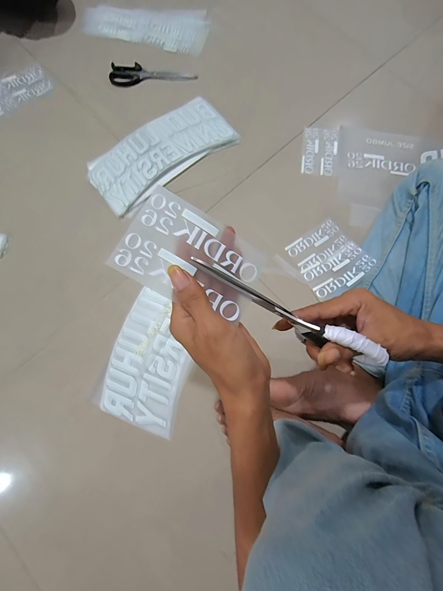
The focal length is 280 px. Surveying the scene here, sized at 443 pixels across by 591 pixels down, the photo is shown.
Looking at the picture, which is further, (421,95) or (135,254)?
(421,95)

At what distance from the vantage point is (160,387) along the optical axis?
0.488 meters

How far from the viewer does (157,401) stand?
48.4 centimetres

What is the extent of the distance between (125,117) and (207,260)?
2.105 ft

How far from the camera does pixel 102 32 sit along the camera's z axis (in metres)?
0.728

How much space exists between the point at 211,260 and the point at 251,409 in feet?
0.426

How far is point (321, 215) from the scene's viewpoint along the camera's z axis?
1.921 ft

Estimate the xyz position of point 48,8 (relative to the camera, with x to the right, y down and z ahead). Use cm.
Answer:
(-44.6, -73.9, 70.9)

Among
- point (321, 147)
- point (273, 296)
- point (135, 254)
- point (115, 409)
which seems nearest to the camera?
point (135, 254)

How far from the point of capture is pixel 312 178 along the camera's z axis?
59.7cm

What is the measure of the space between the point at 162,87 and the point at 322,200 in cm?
46.8

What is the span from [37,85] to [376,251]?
86.6cm

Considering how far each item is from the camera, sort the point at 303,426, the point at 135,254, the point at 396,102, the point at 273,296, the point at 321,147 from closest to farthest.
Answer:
the point at 135,254 → the point at 303,426 → the point at 273,296 → the point at 321,147 → the point at 396,102

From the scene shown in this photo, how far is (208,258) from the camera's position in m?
0.246

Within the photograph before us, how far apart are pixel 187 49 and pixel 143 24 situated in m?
0.147

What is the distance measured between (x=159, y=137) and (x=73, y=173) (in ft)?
0.708

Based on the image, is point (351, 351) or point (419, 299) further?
point (419, 299)

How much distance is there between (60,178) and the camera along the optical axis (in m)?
0.635

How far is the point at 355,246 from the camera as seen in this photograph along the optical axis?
1.761 ft

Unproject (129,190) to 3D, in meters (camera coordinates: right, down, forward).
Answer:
(-0.191, -0.219, 0.573)

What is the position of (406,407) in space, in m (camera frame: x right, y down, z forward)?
(0.233, 0.141, 0.346)

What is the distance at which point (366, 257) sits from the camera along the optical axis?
1.686 feet

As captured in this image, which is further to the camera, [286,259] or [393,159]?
[393,159]
